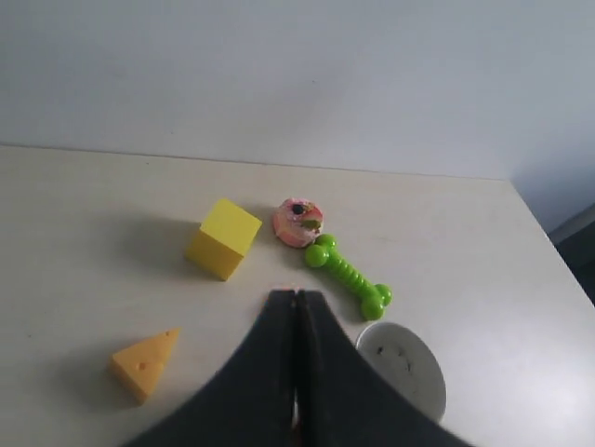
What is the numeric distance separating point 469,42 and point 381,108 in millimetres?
143

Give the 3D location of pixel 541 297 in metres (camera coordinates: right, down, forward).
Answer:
(0.447, 0.172, 0.840)

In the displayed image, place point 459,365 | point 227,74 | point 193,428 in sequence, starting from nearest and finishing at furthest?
point 193,428, point 227,74, point 459,365

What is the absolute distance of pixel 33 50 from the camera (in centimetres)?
44.4

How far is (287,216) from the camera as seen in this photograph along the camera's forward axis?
617 mm

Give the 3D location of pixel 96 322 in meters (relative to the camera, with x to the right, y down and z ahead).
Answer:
(-0.199, 0.119, 0.461)

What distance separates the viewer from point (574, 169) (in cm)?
111.5

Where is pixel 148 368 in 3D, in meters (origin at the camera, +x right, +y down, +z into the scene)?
(-0.136, 0.152, 0.425)

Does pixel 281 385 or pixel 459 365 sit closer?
pixel 281 385

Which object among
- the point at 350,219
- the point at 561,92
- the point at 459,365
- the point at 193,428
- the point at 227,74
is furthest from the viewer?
the point at 561,92

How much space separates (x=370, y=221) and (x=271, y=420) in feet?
2.284

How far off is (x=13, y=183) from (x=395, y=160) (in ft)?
1.929

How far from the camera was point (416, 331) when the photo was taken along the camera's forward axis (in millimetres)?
651

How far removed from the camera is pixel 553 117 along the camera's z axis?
2.827 feet

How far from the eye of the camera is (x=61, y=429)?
39.6cm

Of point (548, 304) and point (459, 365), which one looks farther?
point (548, 304)

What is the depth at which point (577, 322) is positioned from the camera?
2.770ft

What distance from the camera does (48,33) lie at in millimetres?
434

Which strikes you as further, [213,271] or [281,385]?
[213,271]

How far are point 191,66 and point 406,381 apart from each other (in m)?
0.456

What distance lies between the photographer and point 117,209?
0.548 meters

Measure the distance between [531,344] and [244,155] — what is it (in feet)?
1.806

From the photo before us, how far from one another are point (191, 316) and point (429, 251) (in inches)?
16.99
